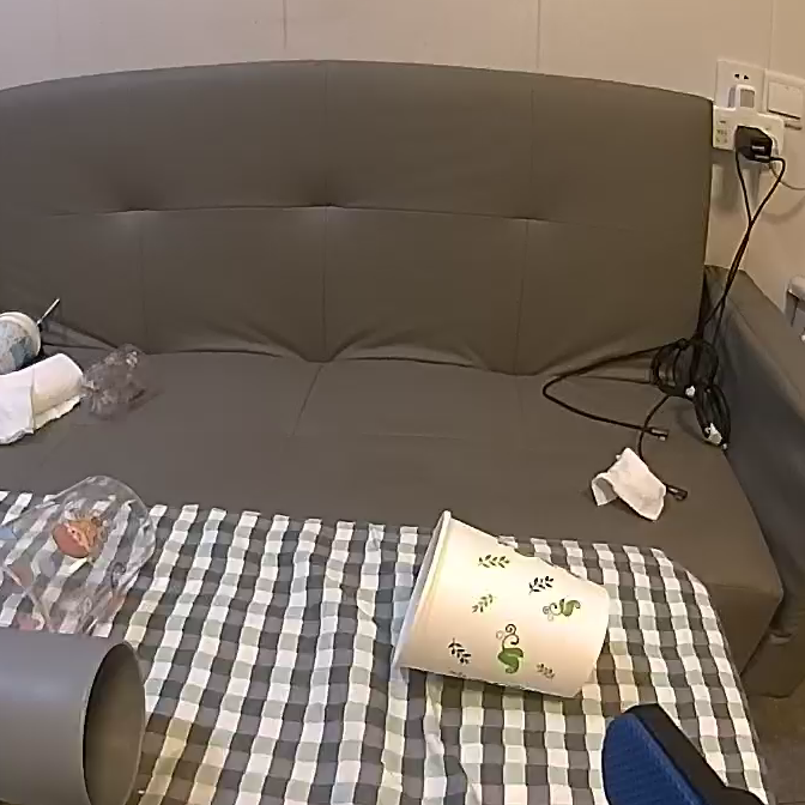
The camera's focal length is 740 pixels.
Measured across, the white paper cup at (495, 612) comes to six centimetres.
Relative to the camera, the white paper cup at (495, 612) sits at a depth of twenty-nine centimetres.
The distance from the white paper cup at (495, 612) to the grey cylindrical container at (62, 703) is seventeen centimetres.
